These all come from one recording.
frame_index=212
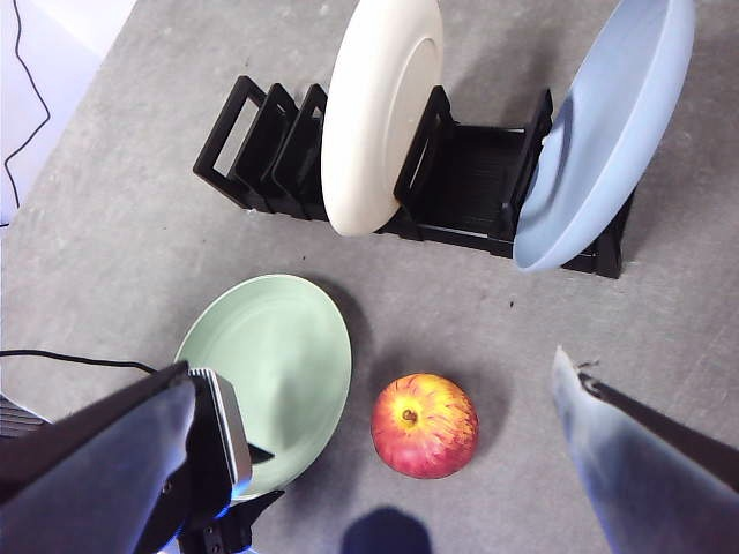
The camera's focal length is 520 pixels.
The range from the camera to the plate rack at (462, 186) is 47 centimeters.
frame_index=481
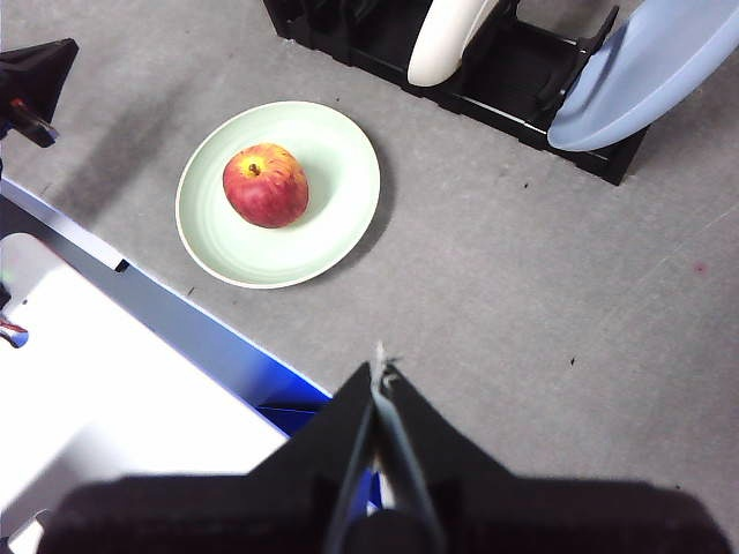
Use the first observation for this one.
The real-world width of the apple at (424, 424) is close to 7 centimeters.
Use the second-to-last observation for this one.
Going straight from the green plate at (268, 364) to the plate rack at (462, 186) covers 25 centimeters.
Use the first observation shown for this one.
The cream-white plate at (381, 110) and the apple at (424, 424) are 21 centimeters apart.
